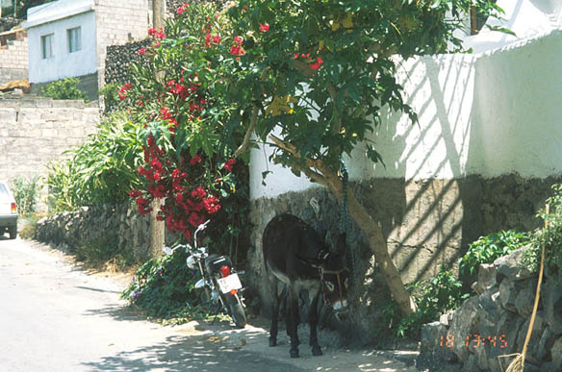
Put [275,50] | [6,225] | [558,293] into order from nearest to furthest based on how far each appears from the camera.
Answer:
1. [558,293]
2. [275,50]
3. [6,225]

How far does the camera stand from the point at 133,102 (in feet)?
47.3

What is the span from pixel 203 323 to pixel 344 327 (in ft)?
8.76

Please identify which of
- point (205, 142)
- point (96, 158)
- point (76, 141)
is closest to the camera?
point (205, 142)

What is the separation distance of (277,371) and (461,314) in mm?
1994

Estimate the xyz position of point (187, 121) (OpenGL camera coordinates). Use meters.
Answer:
(-1.19, 0.82, -9.52)

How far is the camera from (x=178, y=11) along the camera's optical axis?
33.0 feet

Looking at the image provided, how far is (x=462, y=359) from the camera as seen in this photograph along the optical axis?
21.6 feet

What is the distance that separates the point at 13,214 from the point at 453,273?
16.0m

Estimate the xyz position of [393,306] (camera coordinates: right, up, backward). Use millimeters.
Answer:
(1187, -1273, -7958)

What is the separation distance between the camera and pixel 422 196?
8379mm

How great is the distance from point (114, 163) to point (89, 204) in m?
3.72

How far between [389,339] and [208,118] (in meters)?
3.17

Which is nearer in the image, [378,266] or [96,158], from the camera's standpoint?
[378,266]

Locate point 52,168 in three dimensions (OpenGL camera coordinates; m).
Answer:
(-6.71, 0.51, -22.09)

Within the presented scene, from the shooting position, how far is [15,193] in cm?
2543

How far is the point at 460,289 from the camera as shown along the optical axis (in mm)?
7979

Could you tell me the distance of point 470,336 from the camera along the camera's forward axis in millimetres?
6457

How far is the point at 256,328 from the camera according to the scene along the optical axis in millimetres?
10062

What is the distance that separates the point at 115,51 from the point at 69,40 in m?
4.25

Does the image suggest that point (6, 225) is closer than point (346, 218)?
No

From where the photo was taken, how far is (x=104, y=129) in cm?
1657

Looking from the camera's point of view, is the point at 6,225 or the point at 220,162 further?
the point at 6,225
